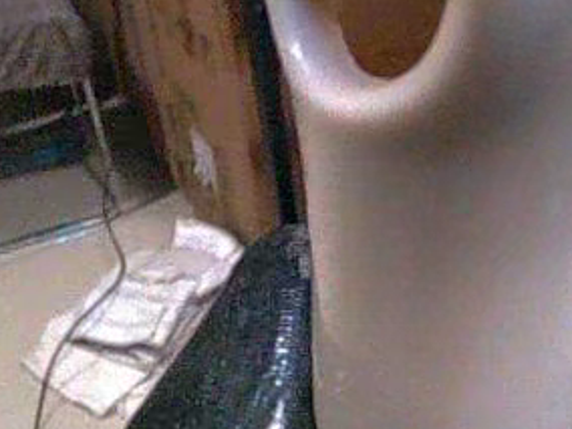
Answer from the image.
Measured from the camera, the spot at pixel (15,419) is 1.055 m away.
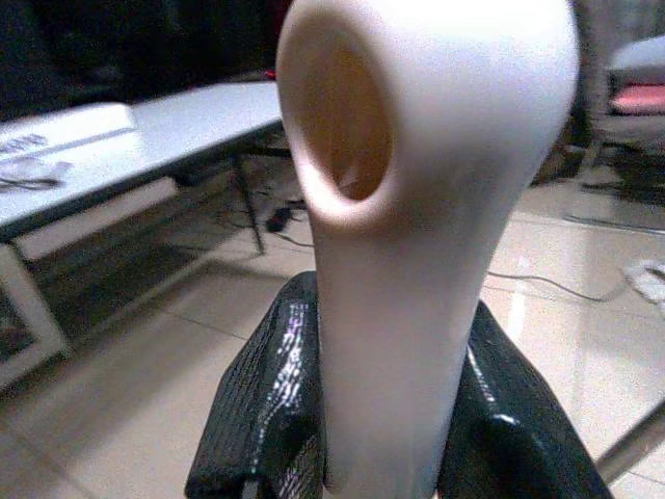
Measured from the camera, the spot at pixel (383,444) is 0.063 m away.
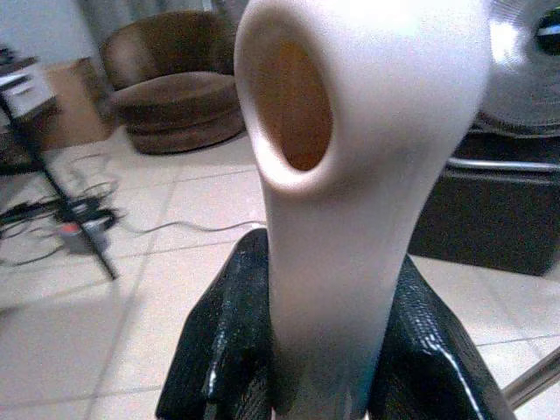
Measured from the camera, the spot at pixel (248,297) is 0.062 m away.
